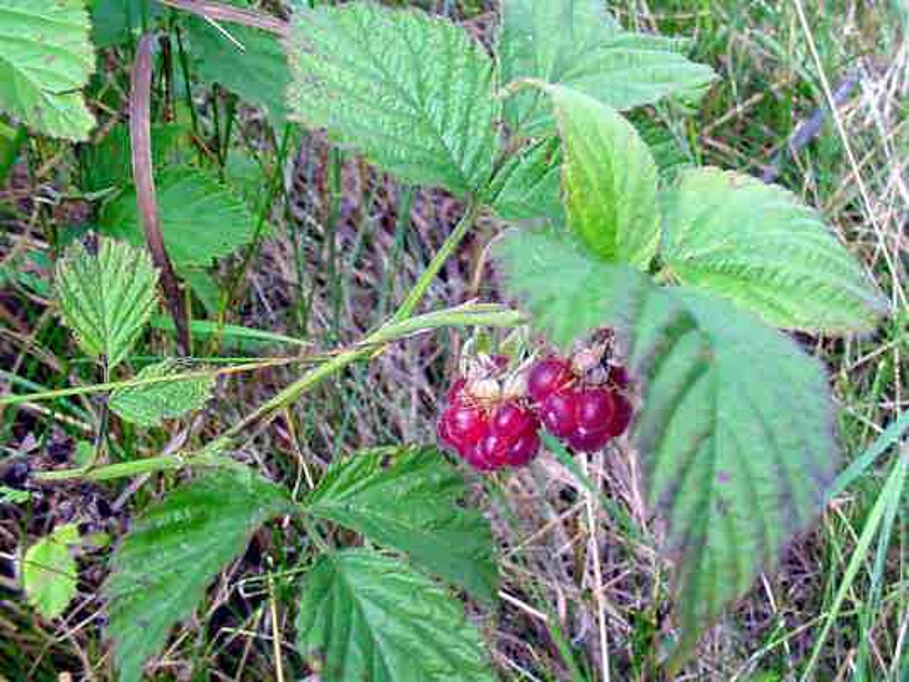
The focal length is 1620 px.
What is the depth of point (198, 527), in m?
0.263
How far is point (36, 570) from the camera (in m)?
0.312
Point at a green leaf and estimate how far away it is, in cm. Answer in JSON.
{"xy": [698, 415], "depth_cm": 18.9}
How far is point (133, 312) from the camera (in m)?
0.279
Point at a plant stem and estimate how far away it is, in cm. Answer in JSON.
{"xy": [299, 389], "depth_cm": 25.8}
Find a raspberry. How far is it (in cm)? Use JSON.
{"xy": [488, 430], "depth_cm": 24.6}
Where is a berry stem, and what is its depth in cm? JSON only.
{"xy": [437, 263], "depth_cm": 24.6}
